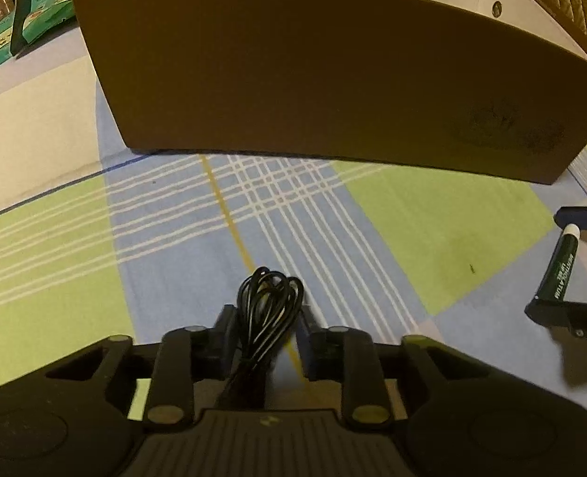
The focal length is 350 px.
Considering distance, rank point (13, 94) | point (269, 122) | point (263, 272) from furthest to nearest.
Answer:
point (13, 94) > point (269, 122) > point (263, 272)

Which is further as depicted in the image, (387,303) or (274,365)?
(387,303)

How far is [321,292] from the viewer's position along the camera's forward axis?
18.1 cm

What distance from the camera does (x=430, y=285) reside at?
0.19m

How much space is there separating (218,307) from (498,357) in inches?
6.24

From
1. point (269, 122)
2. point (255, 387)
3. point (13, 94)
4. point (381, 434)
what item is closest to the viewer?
point (381, 434)

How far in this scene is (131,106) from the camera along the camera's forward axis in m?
0.18

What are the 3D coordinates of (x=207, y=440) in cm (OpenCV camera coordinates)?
(-1.5, 3.6, 5.3)

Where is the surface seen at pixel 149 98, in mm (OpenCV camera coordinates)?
(-82, -81, 177)

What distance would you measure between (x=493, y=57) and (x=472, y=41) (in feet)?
0.06

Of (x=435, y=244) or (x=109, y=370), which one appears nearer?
(x=109, y=370)

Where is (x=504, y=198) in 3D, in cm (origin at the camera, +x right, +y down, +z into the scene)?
(15.6, -2.8, 22.3)

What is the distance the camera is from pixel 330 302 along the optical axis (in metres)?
0.18

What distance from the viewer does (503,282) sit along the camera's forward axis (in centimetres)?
18.9

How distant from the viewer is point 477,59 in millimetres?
145

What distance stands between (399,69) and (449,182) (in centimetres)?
9.8

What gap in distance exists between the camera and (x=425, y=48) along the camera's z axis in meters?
0.14

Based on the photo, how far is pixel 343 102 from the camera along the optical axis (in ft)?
0.60

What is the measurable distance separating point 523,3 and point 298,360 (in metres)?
0.36

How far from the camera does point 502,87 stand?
0.520 feet

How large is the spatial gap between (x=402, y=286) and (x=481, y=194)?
99mm

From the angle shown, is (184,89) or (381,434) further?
(184,89)

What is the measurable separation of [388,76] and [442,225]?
0.321ft
